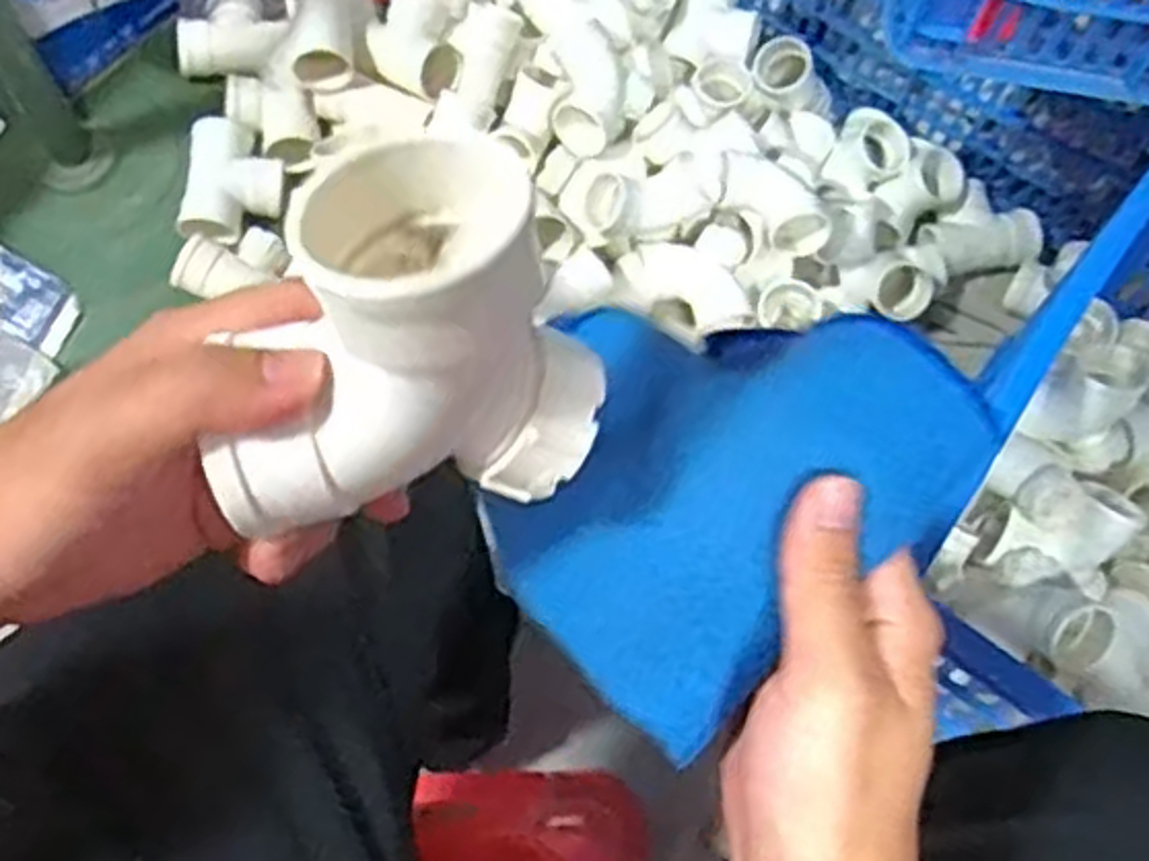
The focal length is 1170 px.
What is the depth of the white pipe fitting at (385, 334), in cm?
28.7
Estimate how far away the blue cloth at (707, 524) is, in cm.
36.1
